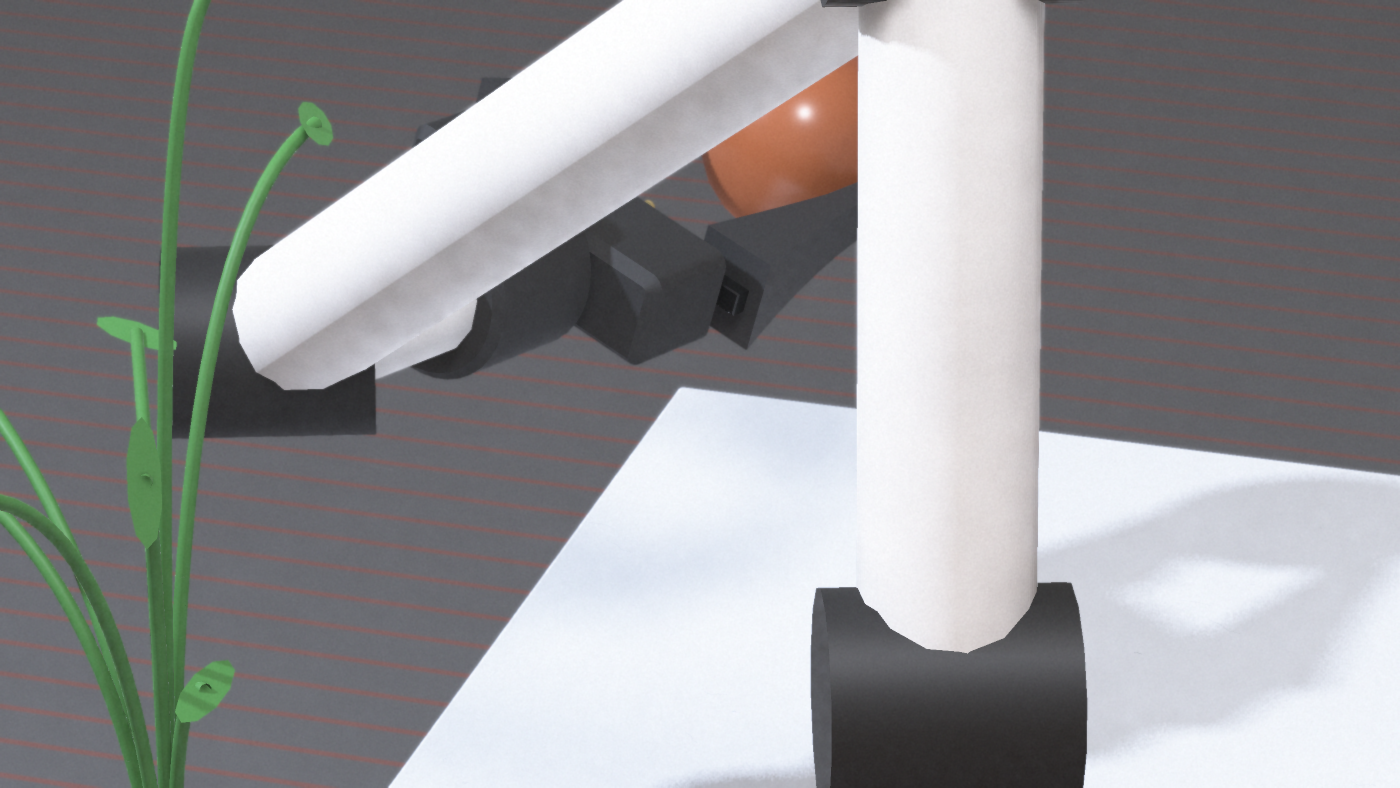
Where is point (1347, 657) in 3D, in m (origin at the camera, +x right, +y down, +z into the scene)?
(0.226, 0.092, 1.680)

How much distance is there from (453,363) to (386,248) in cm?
15.8

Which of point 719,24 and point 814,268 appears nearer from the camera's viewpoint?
point 719,24

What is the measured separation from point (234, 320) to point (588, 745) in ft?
0.784

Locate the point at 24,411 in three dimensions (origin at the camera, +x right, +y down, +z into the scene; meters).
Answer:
(-0.502, 0.013, 3.570)

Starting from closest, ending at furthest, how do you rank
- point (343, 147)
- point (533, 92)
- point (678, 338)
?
point (533, 92) < point (678, 338) < point (343, 147)

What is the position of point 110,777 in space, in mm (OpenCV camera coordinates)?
(-374, 243, 3052)

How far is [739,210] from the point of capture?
1661 mm

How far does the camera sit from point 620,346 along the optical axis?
1.551 metres

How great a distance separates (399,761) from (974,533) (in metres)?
1.895

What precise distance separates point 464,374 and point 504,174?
0.216 meters

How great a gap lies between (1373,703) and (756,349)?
80.73 inches

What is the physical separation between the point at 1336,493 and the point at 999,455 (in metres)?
0.620

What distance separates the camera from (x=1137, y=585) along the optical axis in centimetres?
173.1

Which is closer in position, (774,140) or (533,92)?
(533,92)

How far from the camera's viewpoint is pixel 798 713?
1639mm

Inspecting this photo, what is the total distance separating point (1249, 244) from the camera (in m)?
3.889

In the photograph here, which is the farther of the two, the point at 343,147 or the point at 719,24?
the point at 343,147

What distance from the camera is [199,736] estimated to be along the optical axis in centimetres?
310.4

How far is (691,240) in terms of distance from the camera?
156.2cm

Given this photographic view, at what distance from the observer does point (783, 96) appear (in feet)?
4.133

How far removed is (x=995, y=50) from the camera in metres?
1.181

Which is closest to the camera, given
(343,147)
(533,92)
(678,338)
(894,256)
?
(894,256)
